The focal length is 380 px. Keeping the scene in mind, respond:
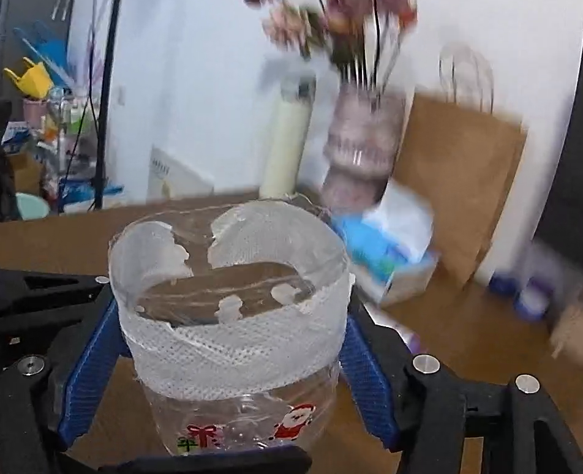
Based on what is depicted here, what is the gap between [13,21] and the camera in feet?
5.429

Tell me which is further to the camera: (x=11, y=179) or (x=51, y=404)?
(x=11, y=179)

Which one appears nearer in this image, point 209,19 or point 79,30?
point 209,19

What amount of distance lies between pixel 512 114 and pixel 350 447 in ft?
1.771

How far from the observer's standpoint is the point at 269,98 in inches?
35.22

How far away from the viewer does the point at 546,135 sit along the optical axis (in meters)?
0.488

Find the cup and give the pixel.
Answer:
(234, 321)

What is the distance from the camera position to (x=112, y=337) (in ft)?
0.313

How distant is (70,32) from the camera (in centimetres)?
197.7

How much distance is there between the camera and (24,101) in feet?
6.112

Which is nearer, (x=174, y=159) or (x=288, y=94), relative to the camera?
(x=288, y=94)

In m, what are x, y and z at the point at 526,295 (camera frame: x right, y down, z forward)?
(0.383, 0.104, 0.519)

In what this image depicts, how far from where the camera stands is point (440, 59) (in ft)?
1.906

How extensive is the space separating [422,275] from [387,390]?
0.434 metres

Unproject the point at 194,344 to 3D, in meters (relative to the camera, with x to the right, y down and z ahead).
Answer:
(-0.023, 0.027, 0.087)

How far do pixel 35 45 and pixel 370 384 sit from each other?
2.664 meters

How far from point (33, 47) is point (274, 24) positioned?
2189 mm

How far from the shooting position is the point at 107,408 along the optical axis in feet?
0.789
